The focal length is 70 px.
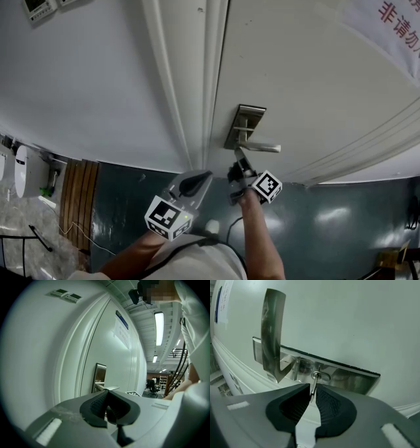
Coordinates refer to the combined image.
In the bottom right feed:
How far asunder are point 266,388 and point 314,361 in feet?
0.671

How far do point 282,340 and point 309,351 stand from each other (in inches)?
2.38

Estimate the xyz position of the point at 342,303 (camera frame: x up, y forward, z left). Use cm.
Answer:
(8.6, 7.5, -4.2)

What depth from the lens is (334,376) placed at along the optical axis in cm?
14.4

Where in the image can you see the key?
(314,384)

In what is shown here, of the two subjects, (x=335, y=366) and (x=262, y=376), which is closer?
(x=335, y=366)

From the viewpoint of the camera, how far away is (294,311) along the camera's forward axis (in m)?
0.095

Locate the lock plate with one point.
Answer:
(349, 379)

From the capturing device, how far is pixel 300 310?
9.2 centimetres

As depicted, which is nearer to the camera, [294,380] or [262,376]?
[294,380]

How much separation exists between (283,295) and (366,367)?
0.185 metres

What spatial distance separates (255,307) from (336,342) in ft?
0.686

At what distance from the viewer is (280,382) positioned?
0.187m

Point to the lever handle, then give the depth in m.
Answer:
[273, 329], 0.064 m

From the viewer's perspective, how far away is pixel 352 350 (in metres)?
0.107

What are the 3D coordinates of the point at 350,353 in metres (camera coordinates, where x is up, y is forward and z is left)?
(0.016, 0.111, -0.060)

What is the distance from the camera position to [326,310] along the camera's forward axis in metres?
0.086

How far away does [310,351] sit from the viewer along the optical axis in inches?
4.94

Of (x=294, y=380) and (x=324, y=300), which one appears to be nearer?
(x=324, y=300)

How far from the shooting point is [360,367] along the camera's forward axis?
0.397 feet
